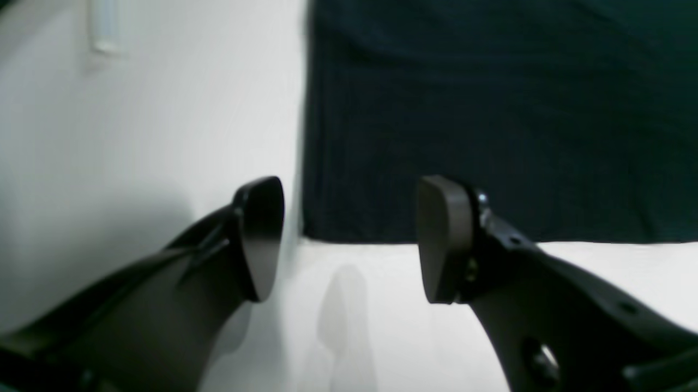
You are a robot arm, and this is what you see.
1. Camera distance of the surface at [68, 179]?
191 mm or so.
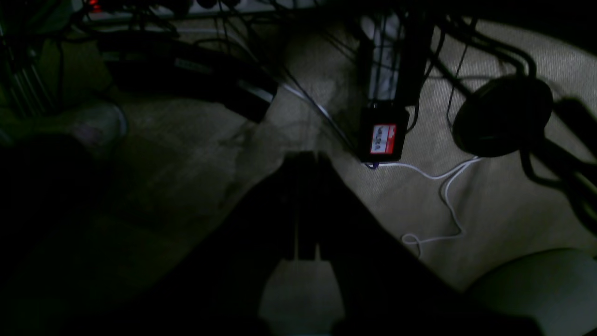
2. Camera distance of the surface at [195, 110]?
629 mm or so.
